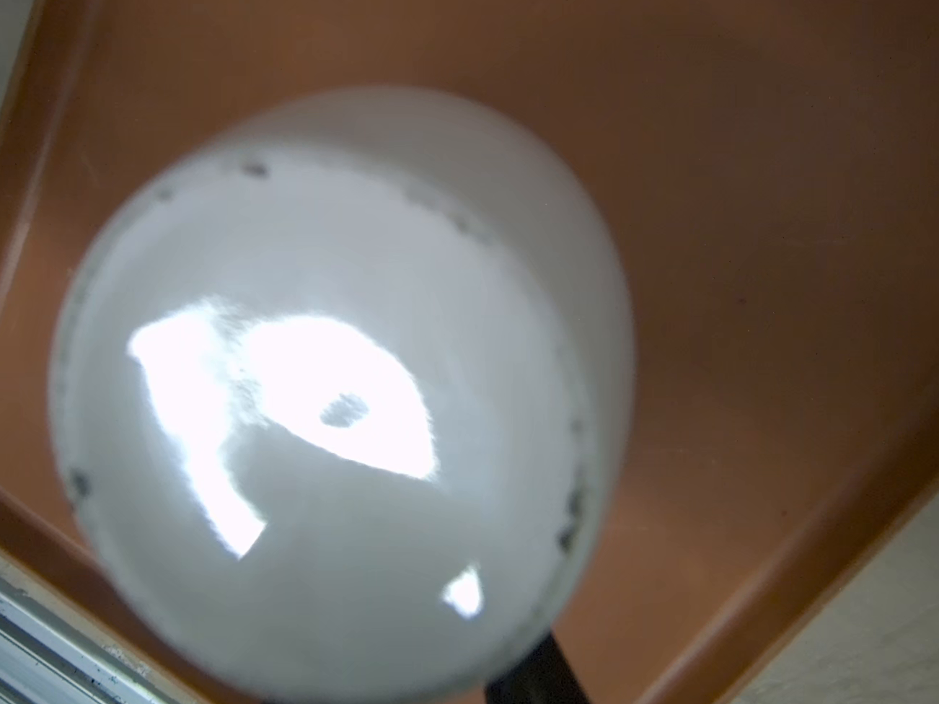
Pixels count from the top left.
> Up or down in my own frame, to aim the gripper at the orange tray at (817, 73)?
Up.
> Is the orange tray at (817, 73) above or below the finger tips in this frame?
Above.
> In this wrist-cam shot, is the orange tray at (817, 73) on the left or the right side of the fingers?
Right.
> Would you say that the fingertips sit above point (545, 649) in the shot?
Yes.
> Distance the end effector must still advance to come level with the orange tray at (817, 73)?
68 mm.
